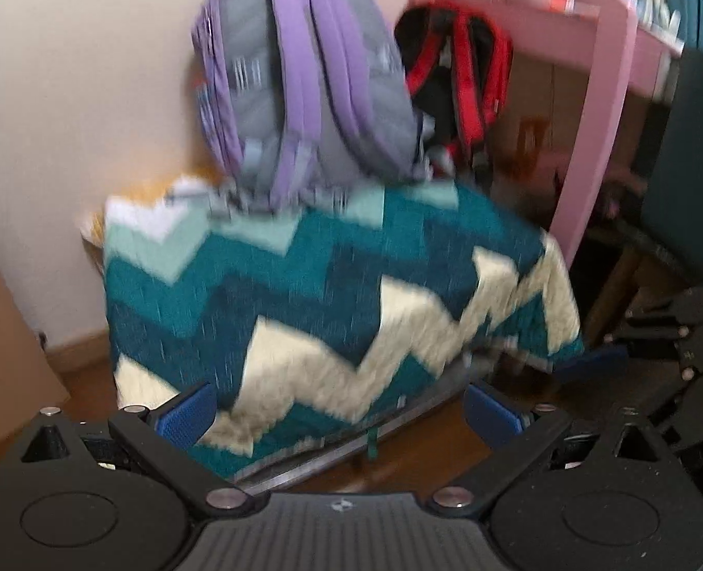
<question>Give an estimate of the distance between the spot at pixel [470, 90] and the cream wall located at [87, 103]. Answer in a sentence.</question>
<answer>distance from the spot at pixel [470, 90] to the cream wall located at [87, 103] is roughly 665mm</answer>
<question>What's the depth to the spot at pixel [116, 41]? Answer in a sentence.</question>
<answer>Along the camera's viewing axis, the spot at pixel [116, 41] is 462mm out.</answer>
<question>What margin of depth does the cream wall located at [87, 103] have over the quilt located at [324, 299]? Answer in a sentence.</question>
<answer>The additional distance from the camera to the cream wall located at [87, 103], beyond the quilt located at [324, 299], is 80mm.</answer>
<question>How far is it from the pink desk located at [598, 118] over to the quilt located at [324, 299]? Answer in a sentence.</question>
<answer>A string stretched from the pink desk located at [598, 118] to the quilt located at [324, 299] would measure 483mm.</answer>
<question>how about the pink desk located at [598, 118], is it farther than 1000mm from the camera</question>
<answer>No</answer>
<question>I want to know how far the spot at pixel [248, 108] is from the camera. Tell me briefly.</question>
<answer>The spot at pixel [248, 108] sits 510mm from the camera.</answer>
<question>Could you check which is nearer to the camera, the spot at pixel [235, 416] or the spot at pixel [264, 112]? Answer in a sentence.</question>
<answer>In the comparison between the spot at pixel [235, 416] and the spot at pixel [264, 112], the closer to the camera is the spot at pixel [235, 416].</answer>
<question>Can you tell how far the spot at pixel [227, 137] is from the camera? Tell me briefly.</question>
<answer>The depth of the spot at pixel [227, 137] is 527mm.</answer>
